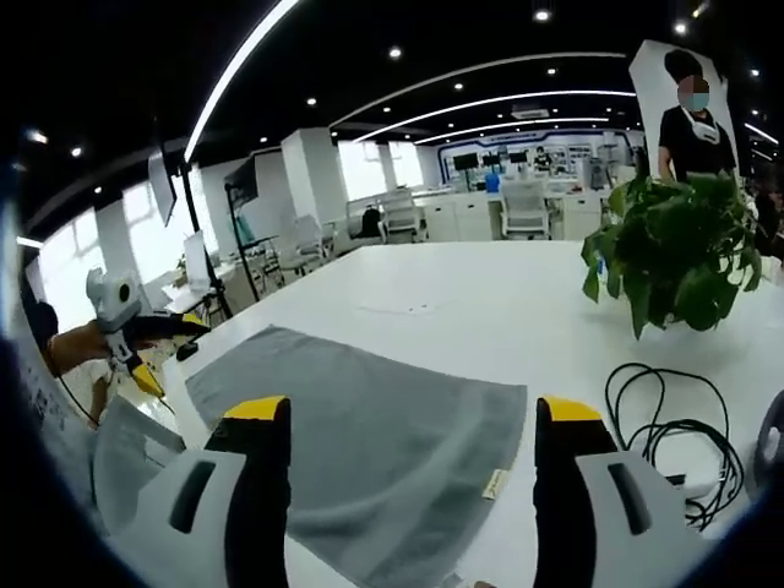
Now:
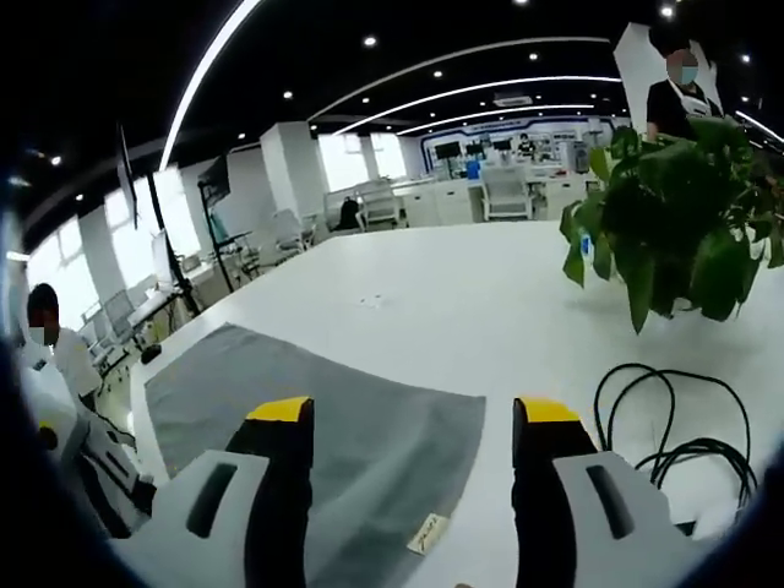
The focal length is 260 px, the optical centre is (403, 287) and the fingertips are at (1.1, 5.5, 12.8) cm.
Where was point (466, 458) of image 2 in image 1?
[514, 431]
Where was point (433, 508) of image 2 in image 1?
[497, 466]
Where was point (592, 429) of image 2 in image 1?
[603, 410]
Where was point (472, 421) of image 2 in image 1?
[516, 404]
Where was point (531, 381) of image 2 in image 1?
[555, 376]
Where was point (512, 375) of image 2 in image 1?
[542, 371]
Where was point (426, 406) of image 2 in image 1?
[480, 393]
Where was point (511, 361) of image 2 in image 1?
[541, 361]
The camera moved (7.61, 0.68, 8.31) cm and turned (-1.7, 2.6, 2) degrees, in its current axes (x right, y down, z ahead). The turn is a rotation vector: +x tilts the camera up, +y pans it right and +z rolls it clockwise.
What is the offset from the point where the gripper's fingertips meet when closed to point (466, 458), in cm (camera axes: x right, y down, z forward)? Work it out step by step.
In image 1: (514, 431)
Lens distortion: large, but it mostly cancels out here
Corrected for the turn = (514, 431) rotated by (1.7, -2.6, -2) degrees = (503, 415)
Disparity in y = 415 - 458 = -43 px
Pixels from centre = 415 - 287 = 128 px
Depth = (focal length * move down - pixels from centre * move ahead) / disparity = (260 * 0.68 - 128 * 8.31) / (-43) = (176.8 - 1063.68) / (-43) = -886.88 / (-43) = 20.6 cm
Right of the camera: about 6.0 cm
Down from the camera: about 16.6 cm
From the fingertips = (right, down, depth) - fingertips = (6.0, 16.6, 20.6) - (1.1, 5.5, 12.8) = (4.9, 11.1, 7.8) cm
Would the fingertips close on that exact spot? no
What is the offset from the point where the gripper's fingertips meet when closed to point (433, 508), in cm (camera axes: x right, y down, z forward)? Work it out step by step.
In image 1: (497, 466)
Lens distortion: too large to triangulate
Depth by eye: about 16.4 cm
Right of the camera: about 2.6 cm
Down from the camera: about 19.5 cm
From the fingertips = (right, down, depth) - fingertips = (2.6, 19.5, 16.4) - (1.1, 5.5, 12.8) = (1.5, 14.0, 3.6) cm
Would the fingertips close on that exact spot? no
